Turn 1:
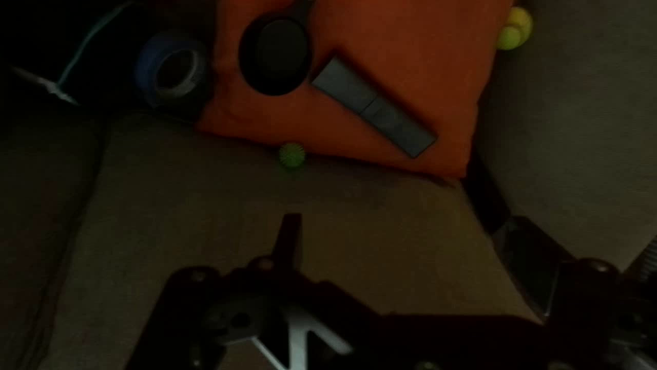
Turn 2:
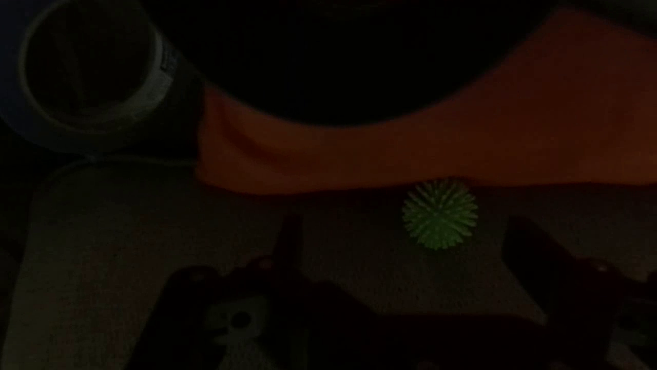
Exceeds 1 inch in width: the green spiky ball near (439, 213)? Yep.
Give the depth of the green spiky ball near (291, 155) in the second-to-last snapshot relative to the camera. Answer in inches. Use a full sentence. The distance from the camera to the green spiky ball near (291, 155) in the second-to-last snapshot comes out to 21.4 inches.
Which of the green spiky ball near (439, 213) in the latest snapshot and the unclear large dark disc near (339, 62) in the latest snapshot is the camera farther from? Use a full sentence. Between the green spiky ball near (439, 213) in the latest snapshot and the unclear large dark disc near (339, 62) in the latest snapshot, the object deeper in the scene is the green spiky ball.
